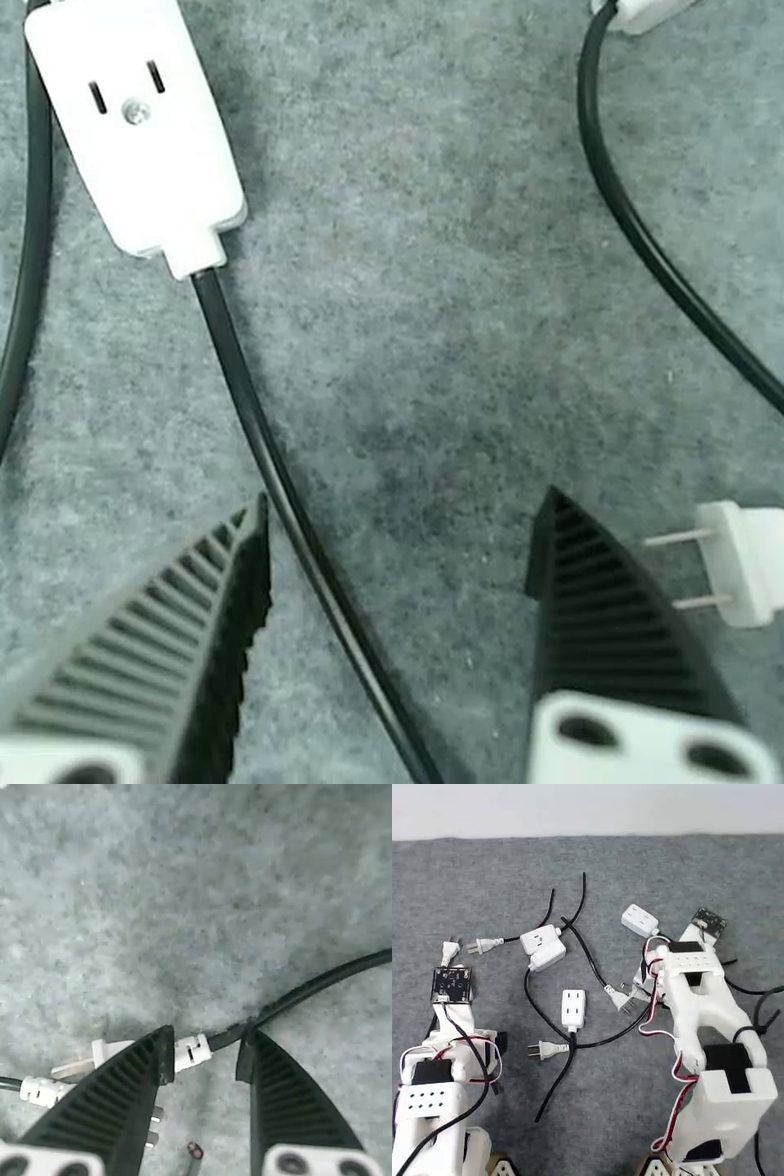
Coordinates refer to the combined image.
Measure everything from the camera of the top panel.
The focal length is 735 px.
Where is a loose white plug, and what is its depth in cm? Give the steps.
Pixel: (762, 564)
Edges: (753, 628), (764, 507)
Size in the image = sqrt((764 - 753)^2 + (628 - 507)^2) = 121 px
Actual size: about 2.3 cm
Distance from the camera = focal length * actual size / size in the image = 735 * 2.3 / 121 = 14.0 cm
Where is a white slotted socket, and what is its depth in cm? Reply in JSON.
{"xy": [142, 132], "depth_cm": 14.5}
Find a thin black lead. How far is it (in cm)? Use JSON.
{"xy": [257, 443], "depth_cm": 15.3}
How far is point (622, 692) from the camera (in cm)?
8.2
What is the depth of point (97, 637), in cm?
9.0
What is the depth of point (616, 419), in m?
0.158
